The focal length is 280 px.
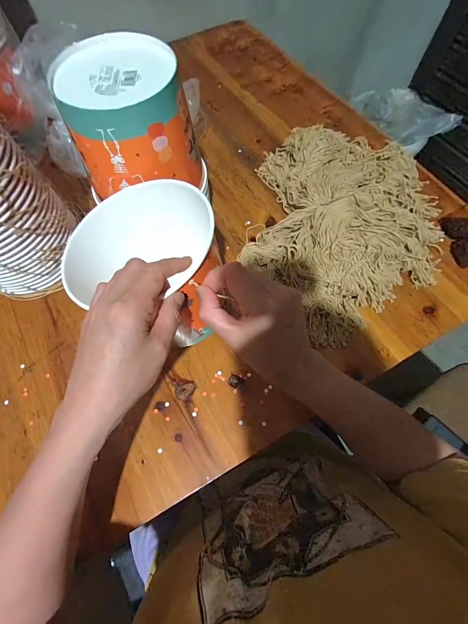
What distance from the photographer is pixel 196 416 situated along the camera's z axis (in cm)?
35.2

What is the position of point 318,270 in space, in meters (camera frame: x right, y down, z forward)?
(0.116, -0.055, 0.388)

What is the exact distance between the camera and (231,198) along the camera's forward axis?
0.49 m

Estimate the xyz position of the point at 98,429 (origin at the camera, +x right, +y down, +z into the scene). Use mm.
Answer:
(-96, 83, 192)

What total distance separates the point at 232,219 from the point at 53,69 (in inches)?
10.74

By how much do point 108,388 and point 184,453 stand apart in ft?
0.63

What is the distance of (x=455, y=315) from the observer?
392 millimetres

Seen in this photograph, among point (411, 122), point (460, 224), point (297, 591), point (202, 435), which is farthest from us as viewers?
point (411, 122)

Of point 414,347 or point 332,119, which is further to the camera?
point 332,119

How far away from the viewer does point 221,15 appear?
27.35 inches

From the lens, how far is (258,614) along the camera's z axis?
0.18 m

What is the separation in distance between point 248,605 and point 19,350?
1.312ft

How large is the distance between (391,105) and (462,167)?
52.2 centimetres

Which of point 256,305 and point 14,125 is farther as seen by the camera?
point 14,125

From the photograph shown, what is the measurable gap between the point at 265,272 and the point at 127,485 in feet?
1.08

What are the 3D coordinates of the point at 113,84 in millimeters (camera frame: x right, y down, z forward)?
(-124, -233, 292)

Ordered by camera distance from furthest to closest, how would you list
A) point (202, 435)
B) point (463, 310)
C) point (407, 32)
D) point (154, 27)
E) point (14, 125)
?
1. point (407, 32)
2. point (154, 27)
3. point (14, 125)
4. point (463, 310)
5. point (202, 435)

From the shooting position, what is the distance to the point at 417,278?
0.41 metres

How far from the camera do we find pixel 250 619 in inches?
7.20

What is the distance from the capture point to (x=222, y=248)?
0.45m

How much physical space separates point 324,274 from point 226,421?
0.762ft

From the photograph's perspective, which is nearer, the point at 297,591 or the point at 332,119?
the point at 297,591

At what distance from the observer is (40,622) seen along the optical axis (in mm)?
198
